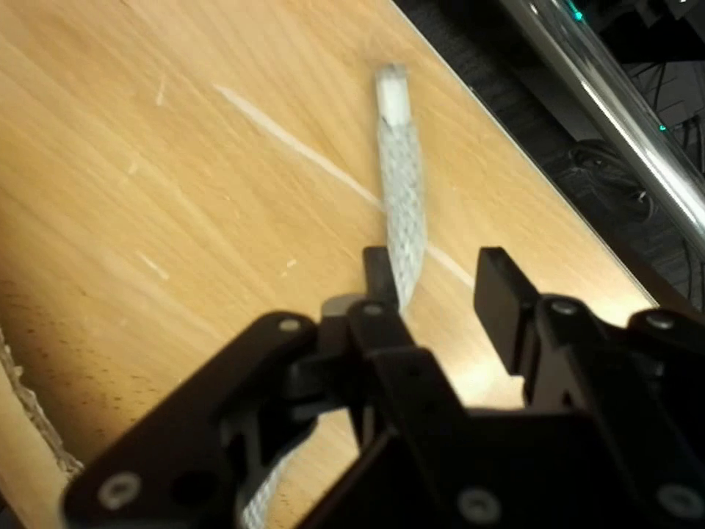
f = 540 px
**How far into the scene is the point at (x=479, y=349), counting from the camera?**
0.265 metres

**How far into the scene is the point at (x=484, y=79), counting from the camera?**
0.910 metres

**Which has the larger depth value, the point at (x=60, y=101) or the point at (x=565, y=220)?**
the point at (x=565, y=220)

